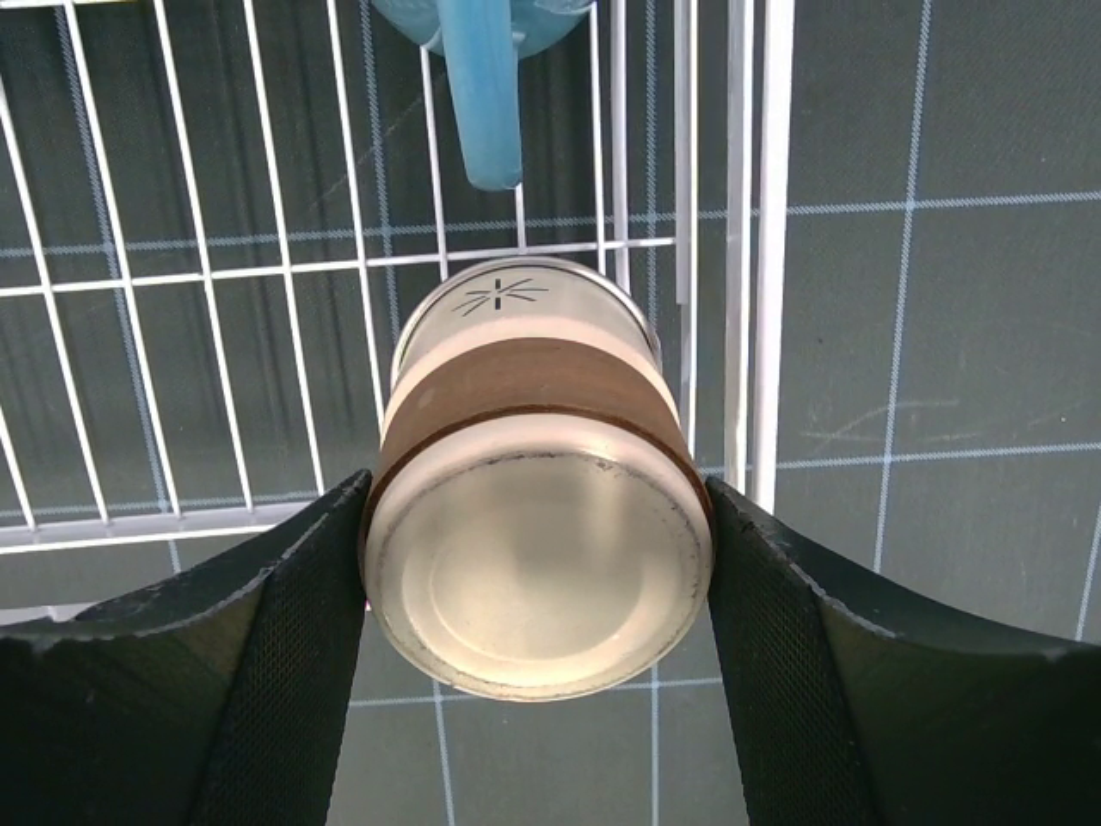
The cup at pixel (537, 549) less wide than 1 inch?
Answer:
No
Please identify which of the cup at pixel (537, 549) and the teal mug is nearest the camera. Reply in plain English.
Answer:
The cup is closest.
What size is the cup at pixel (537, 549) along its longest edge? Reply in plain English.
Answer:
Maybe 4.1 inches.
